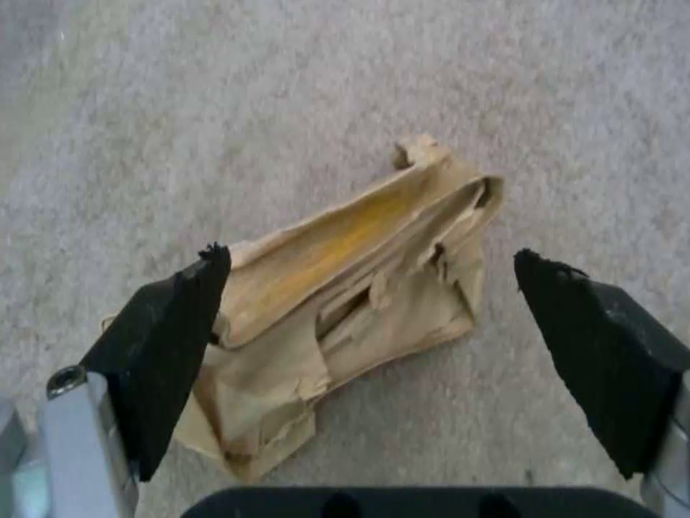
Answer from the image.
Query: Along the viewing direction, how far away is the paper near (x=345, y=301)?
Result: ~5.7 inches
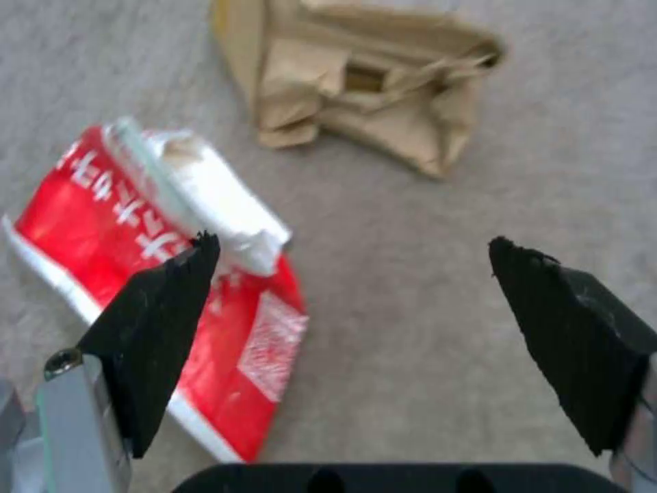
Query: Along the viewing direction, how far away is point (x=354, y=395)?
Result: ~7.2 inches
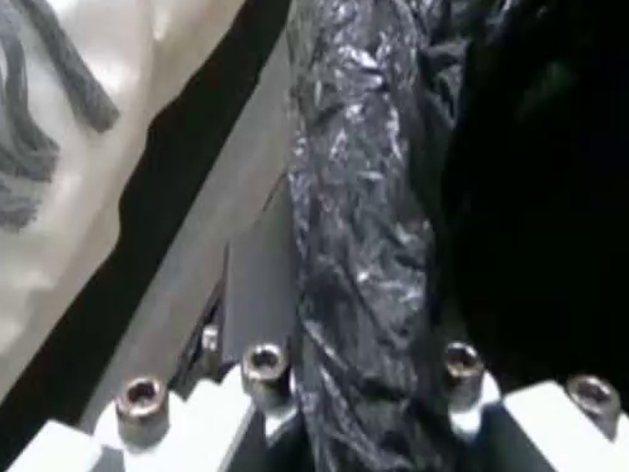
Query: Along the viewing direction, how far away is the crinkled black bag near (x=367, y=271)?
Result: ~4.0 inches
